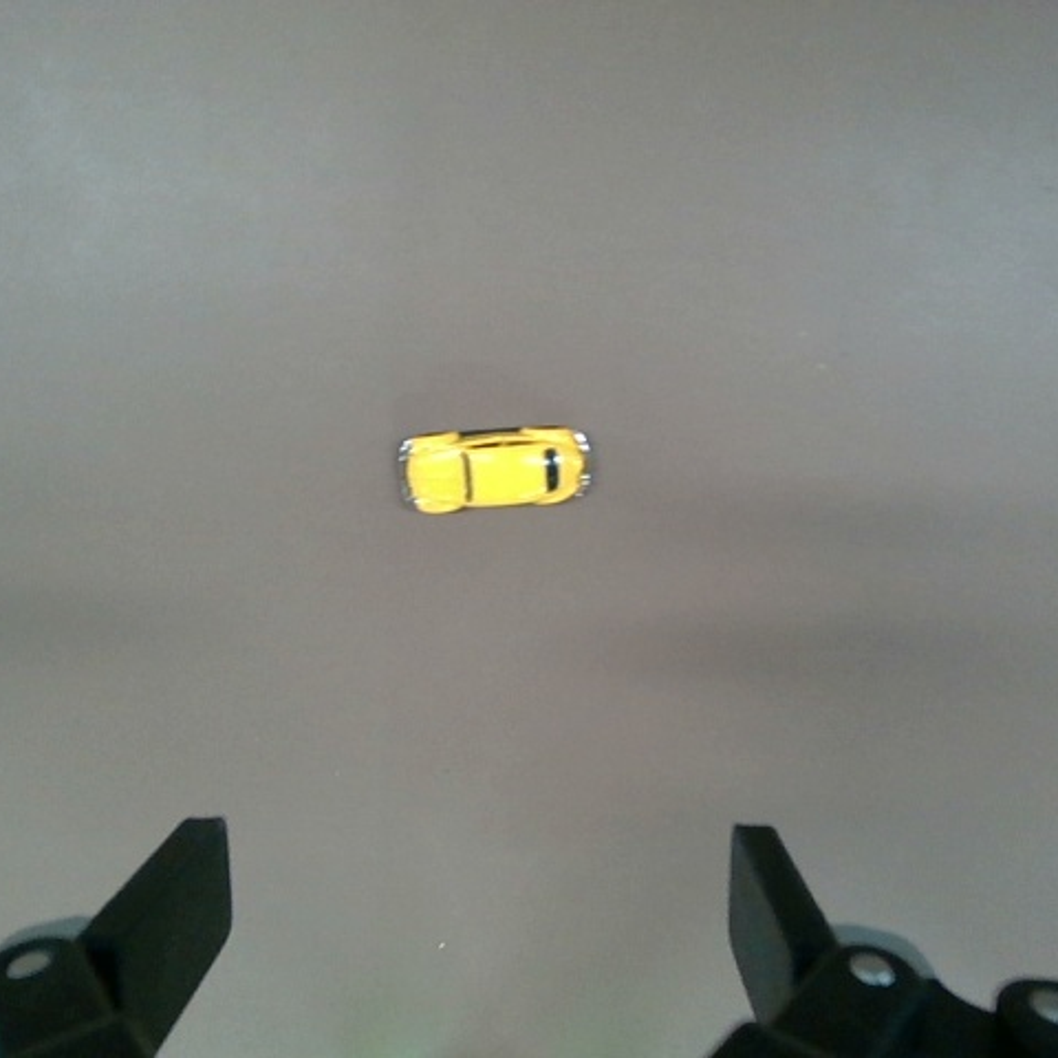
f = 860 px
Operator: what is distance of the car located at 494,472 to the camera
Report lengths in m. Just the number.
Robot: 0.497
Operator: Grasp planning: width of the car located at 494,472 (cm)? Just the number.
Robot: 4.6
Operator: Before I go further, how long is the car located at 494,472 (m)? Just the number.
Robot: 0.113
